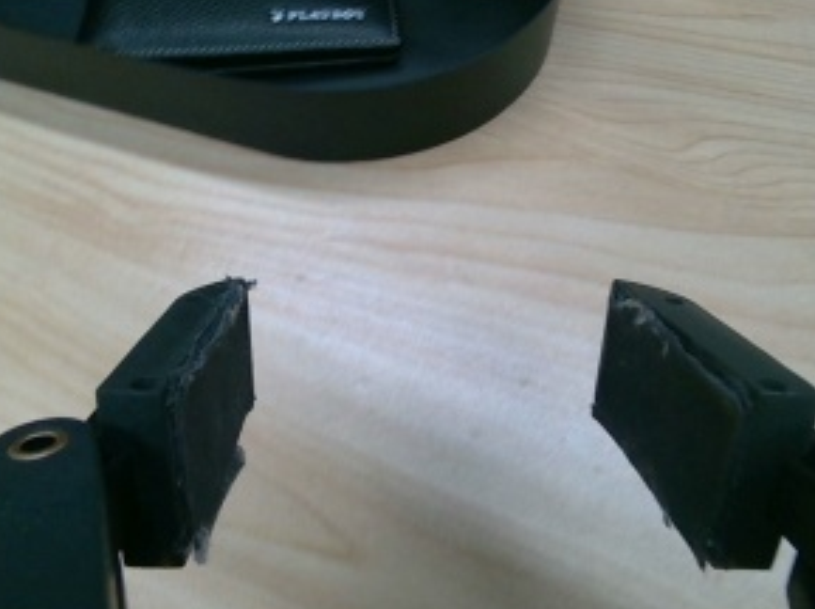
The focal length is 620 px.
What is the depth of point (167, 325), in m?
0.086
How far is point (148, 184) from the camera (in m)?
0.199
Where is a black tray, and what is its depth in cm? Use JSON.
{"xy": [342, 111], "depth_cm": 17.9}
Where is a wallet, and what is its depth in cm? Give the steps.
Position in the image: (218, 15)
Opposite edges: (86, 16), (396, 16)
Size in the image = 396 - 86 = 310 px
Real size: about 11.1 cm
Depth = focal length * real size / size in the image = 620 * 11.1 / 310 = 22.2 cm
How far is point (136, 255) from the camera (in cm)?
18.5
